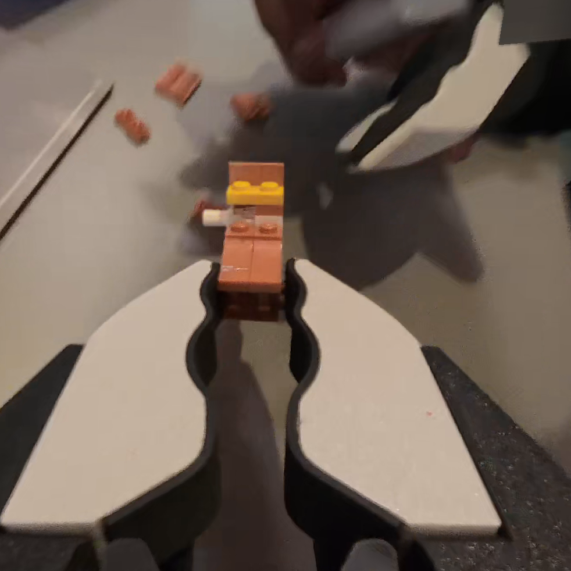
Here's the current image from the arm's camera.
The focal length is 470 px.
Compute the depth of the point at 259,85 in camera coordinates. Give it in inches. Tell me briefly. Looking through the camera, the point at 259,85 is about 10.8 inches away.
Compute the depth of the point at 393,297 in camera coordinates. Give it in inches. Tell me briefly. Looking through the camera, the point at 393,297 is about 9.1 inches away.
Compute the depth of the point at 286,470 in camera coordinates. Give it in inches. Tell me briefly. Looking through the camera, the point at 286,470 is about 3.0 inches away.
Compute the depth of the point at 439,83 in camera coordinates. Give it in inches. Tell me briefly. Looking through the camera, the point at 439,83 is about 6.2 inches away.
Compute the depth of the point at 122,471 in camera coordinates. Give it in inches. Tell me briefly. Looking through the camera, the point at 122,471 is about 2.6 inches away.
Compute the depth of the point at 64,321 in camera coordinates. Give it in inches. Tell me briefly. Looking through the camera, the point at 64,321 is about 6.2 inches away.
